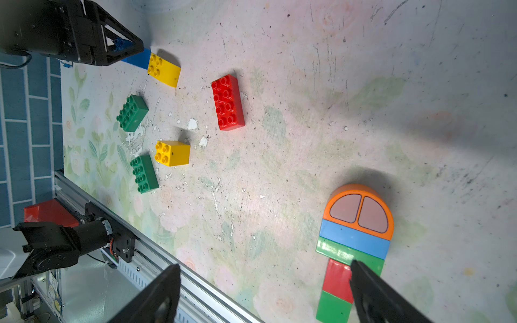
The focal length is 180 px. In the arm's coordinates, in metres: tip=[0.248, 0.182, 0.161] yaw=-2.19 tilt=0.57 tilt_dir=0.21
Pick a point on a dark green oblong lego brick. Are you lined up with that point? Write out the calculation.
Dark green oblong lego brick: pixel (334, 308)
Going straight down, the gripper lands at: (313, 199)
Gap right in the image ≈ 0.032 m
Gap up in the image ≈ -0.105 m
Image right, in the arm's axes = (cos(yaw), sin(yaw)) = (cos(-2.19), sin(-2.19)) = (-0.580, -0.814)
Image up, in the arm's axes = (-sin(yaw), cos(yaw)) = (0.814, -0.580)
Move = gap right × image right + gap up × image up = 0.032 × (-0.580, -0.814) + (-0.105) × (0.814, -0.580) = (-0.104, 0.035) m
New position = tip + move = (0.248, 0.182) + (-0.104, 0.035) = (0.144, 0.217) m
Length of the move = √((-0.104)² + 0.035²) = 0.110 m
Lined up (within 0.02 m)? 0.110 ≥ 0.02, so no
